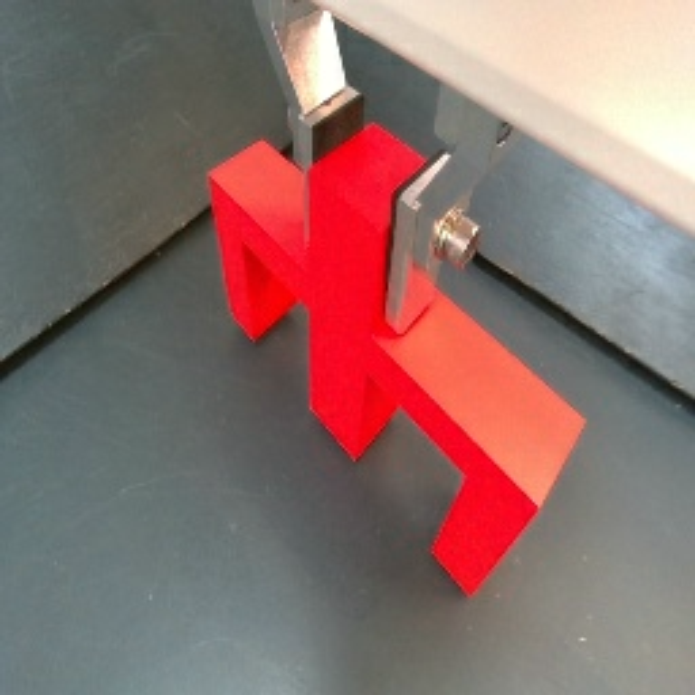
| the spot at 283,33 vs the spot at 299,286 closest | the spot at 283,33 |
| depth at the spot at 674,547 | 18 cm |
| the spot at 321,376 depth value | 18 cm |
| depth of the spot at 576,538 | 19 cm |
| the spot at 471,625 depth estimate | 17 cm |
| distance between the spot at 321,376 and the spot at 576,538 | 12 cm |
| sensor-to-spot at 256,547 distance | 18 cm |
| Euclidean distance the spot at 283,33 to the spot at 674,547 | 22 cm |
